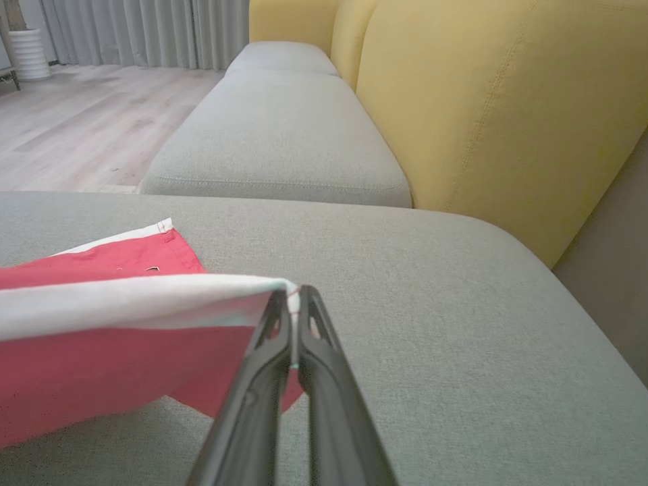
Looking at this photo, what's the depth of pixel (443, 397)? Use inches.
Approx. 10.5 in
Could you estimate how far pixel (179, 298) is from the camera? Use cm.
Approx. 10.9 cm
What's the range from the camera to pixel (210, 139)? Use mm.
Approx. 730 mm
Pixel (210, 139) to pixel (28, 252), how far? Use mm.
Approx. 469 mm
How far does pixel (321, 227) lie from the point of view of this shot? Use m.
Approx. 0.448 m
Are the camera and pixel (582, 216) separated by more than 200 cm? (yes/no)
No
